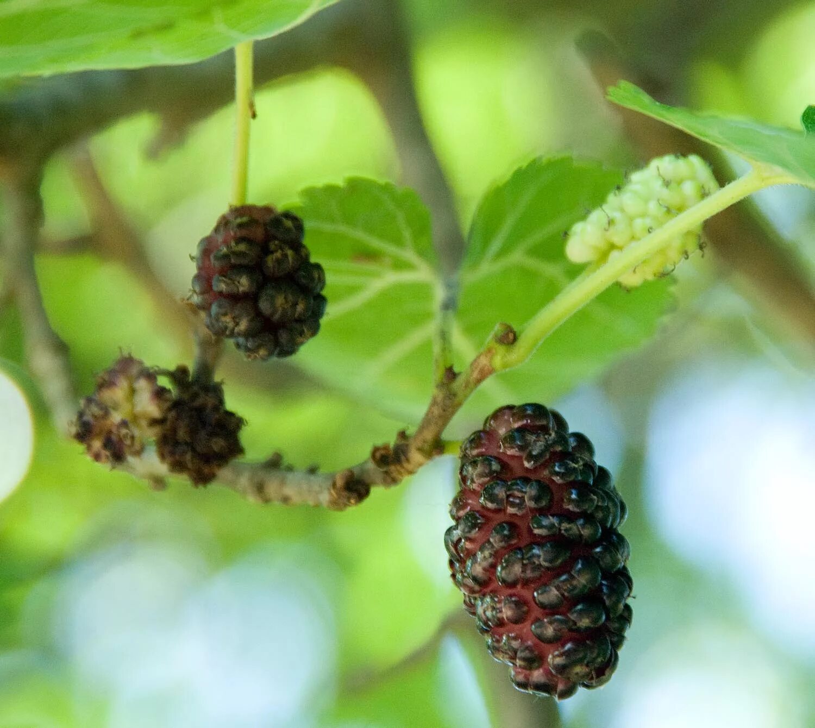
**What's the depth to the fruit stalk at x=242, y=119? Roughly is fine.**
0.12 meters

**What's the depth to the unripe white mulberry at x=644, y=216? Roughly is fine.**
0.12 meters

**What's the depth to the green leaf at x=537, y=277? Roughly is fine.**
0.15 meters

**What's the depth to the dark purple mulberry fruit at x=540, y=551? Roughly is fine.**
0.11 meters

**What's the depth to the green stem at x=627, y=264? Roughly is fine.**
0.11 meters

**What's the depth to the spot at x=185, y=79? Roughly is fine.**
0.17 meters

